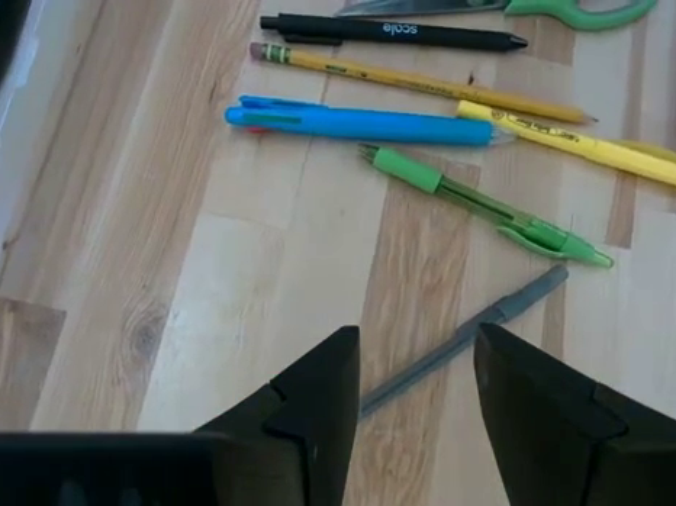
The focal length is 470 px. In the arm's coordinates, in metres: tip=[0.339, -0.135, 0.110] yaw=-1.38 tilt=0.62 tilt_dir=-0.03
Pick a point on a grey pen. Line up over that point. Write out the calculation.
Grey pen: pixel (462, 341)
Spot straight below the gripper: (361, 368)
Gap right in the image ≈ 0.048 m
Gap up in the image ≈ 0.013 m
Image right, in the arm's axes = (cos(yaw), sin(yaw)) = (cos(-1.38), sin(-1.38)) = (0.190, -0.982)
Image up, in the arm's axes = (-sin(yaw), cos(yaw)) = (0.982, 0.190)
Move = gap right · image right + gap up · image up = 0.048 · (0.190, -0.982) + 0.013 · (0.982, 0.190) = (0.022, -0.045) m
Target = tip + move = (0.339, -0.135) + (0.022, -0.045) = (0.361, -0.180) m
Distance to move = √(0.022² + (-0.045)²) = 0.050 m
Lined up already (within 0.02 m)? 0.050 ≥ 0.02, so no
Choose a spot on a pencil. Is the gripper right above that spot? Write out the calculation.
Pencil: pixel (417, 80)
Spot straight below the gripper: (361, 368)
Gap right in the image ≈ 0.027 m
Gap up in the image ≈ 0.150 m
Image right, in the arm's axes = (cos(yaw), sin(yaw)) = (cos(-1.38), sin(-1.38)) = (0.190, -0.982)
Image up, in the arm's axes = (-sin(yaw), cos(yaw)) = (0.982, 0.190)
Move = gap right · image right + gap up · image up = 0.027 · (0.190, -0.982) + 0.150 · (0.982, 0.190) = (0.152, 0.002) m
Target = tip + move = (0.339, -0.135) + (0.152, 0.002) = (0.491, -0.133) m
Distance to move = √(0.152² + 0.002²) = 0.152 m
Lined up (within 0.02 m)? 0.152 ≥ 0.02, so no
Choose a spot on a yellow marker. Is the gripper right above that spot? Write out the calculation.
Yellow marker: pixel (585, 145)
Spot straight below the gripper: (361, 368)
Gap right in the image ≈ 0.117 m
Gap up in the image ≈ 0.117 m
Image right, in the arm's axes = (cos(yaw), sin(yaw)) = (cos(-1.38), sin(-1.38)) = (0.190, -0.982)
Image up, in the arm's axes = (-sin(yaw), cos(yaw)) = (0.982, 0.190)
Move = gap right · image right + gap up · image up = 0.117 · (0.190, -0.982) + 0.117 · (0.982, 0.190) = (0.137, -0.093) m
Target = tip + move = (0.339, -0.135) + (0.137, -0.093) = (0.476, -0.228) m
Distance to move = √(0.137² + (-0.093)²) = 0.166 m
Lined up (within 0.02 m)? 0.166 ≥ 0.02, so no
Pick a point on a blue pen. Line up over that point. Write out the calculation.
Blue pen: pixel (361, 123)
Spot straight below the gripper: (361, 368)
Gap right in the image ≈ -0.004 m
Gap up in the image ≈ 0.119 m
Image right, in the arm's axes = (cos(yaw), sin(yaw)) = (cos(-1.38), sin(-1.38)) = (0.190, -0.982)
Image up, in the arm's axes = (-sin(yaw), cos(yaw)) = (0.982, 0.190)
Move = gap right · image right + gap up · image up = -0.004 · (0.190, -0.982) + 0.119 · (0.982, 0.190) = (0.116, 0.027) m
Target = tip + move = (0.339, -0.135) + (0.116, 0.027) = (0.455, -0.108) m
Distance to move = √(0.116² + 0.027²) = 0.119 m
Lined up already (within 0.02 m)? 0.119 ≥ 0.02, so no
